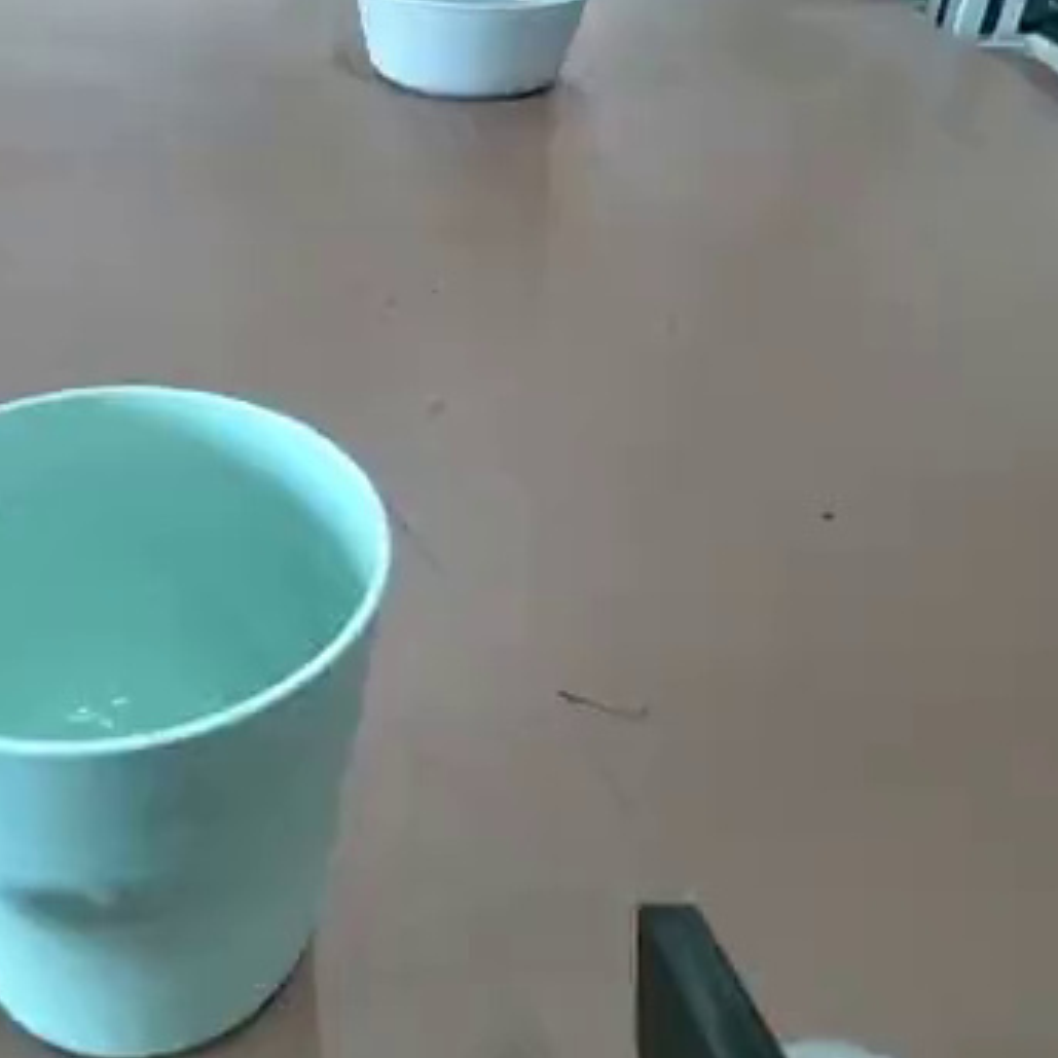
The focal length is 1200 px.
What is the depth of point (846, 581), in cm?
28.8
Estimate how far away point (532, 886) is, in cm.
21.3
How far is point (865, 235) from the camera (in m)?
0.465
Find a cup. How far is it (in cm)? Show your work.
Position in the image: (87, 612)
Edge pixels: (10, 405), (292, 968)
Apparent size = sqrt((292 - 10)**2 + (968 - 405)**2) = 630 px
Actual size ~ 9.8 cm
Distance from the camera = focal length * actual size / apparent size = 1200 * 9.8 / 630 = 18.7 cm
